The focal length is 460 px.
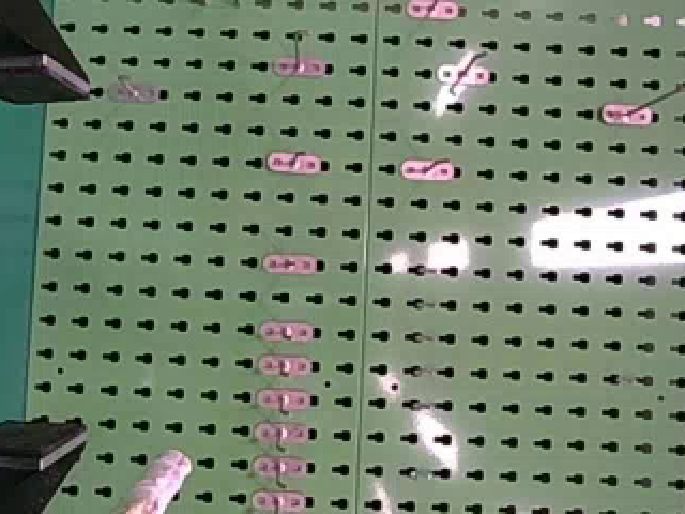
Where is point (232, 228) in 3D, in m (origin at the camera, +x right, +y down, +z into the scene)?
(-0.165, -0.043, 0.679)

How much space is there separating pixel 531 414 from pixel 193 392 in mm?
502

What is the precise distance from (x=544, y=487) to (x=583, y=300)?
0.924ft

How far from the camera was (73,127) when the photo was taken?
0.67 metres

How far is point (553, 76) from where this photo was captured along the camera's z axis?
2.394 ft

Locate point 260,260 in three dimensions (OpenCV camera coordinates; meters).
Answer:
(-0.123, 0.005, 0.680)

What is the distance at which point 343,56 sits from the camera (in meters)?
0.70

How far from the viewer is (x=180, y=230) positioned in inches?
26.45

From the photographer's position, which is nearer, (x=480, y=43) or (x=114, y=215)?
(x=114, y=215)

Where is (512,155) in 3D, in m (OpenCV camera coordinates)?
(0.254, -0.153, 0.718)

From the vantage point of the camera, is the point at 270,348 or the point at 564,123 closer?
the point at 270,348

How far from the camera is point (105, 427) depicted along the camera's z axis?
66.2cm

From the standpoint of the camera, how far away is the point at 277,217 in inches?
26.99

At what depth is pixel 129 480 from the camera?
2.135 ft

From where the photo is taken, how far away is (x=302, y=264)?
2.243ft

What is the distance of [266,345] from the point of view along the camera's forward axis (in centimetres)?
67.6

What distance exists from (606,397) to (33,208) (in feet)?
2.94

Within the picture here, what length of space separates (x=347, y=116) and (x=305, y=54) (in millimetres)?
115

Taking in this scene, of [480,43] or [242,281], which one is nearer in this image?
[242,281]

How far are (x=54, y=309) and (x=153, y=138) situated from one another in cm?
29.5

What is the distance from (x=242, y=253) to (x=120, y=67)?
34.0cm
